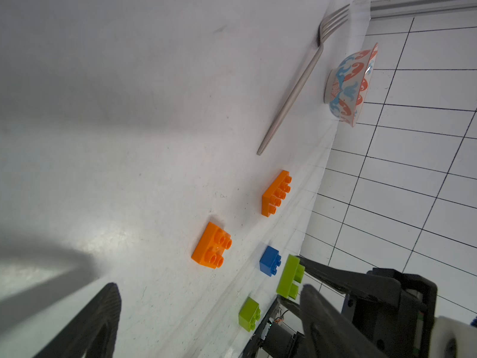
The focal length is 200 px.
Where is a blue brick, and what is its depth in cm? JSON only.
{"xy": [270, 260], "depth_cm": 32.8}
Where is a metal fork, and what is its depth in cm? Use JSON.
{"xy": [338, 18], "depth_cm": 26.8}
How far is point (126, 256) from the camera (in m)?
0.112
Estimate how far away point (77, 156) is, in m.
0.079
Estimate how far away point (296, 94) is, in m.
0.230
